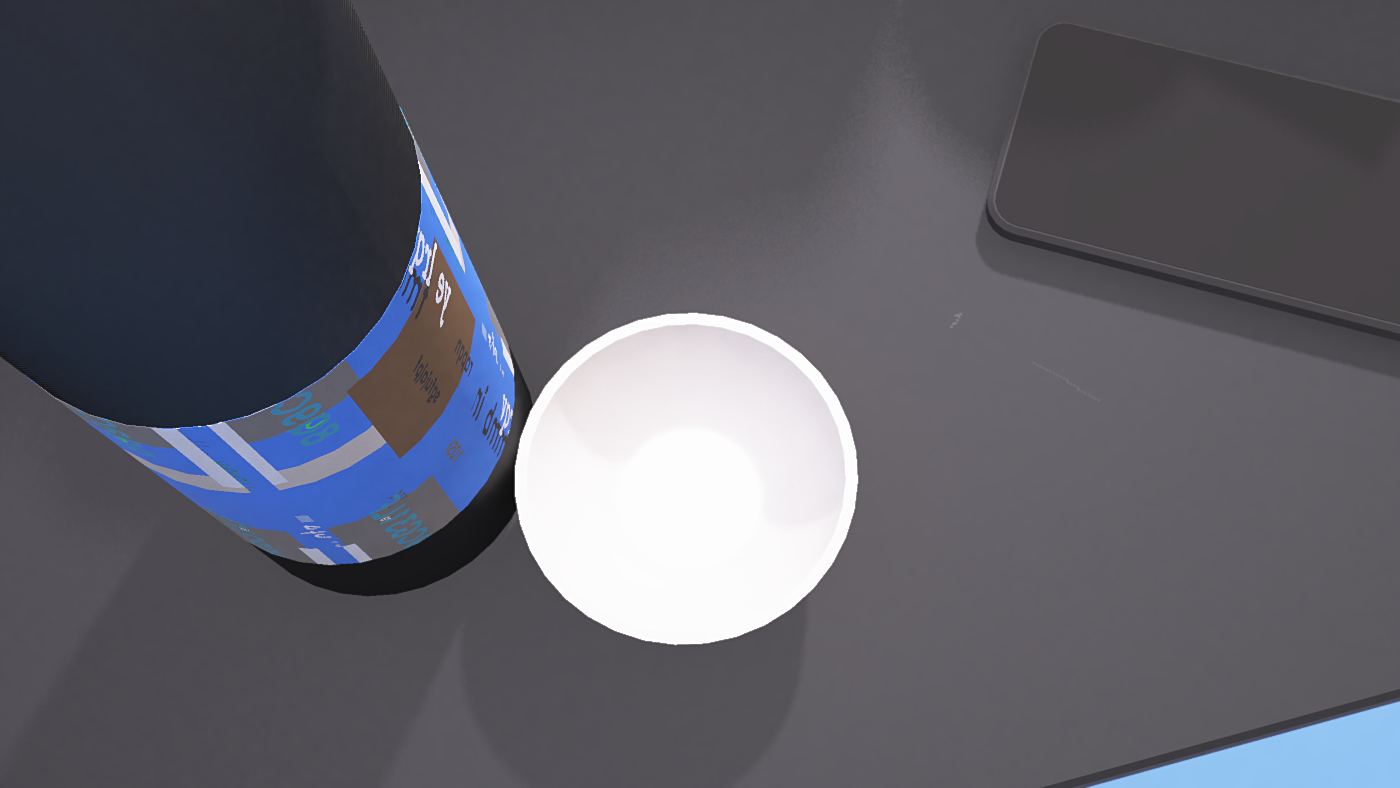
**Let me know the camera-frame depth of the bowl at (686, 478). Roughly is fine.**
Its depth is about 452 mm.

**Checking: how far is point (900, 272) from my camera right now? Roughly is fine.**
About 472 mm from the camera.

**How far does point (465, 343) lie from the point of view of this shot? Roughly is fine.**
Somewhere near 362 mm.

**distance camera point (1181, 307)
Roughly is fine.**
The depth is 465 mm.

